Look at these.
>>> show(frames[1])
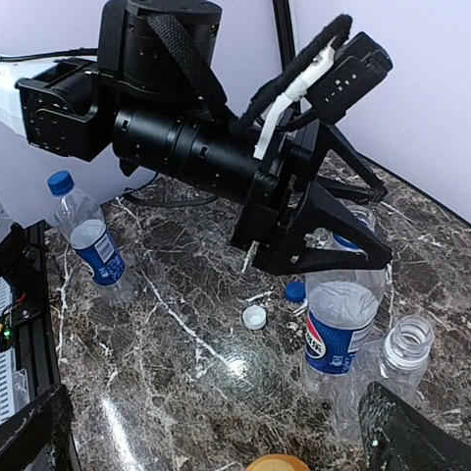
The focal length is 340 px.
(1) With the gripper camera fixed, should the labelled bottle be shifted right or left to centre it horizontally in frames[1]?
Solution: right
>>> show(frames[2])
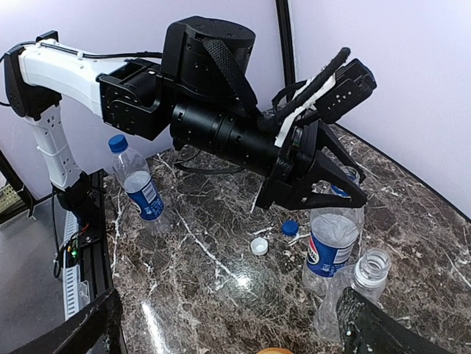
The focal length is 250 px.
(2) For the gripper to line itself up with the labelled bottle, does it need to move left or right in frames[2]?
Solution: left
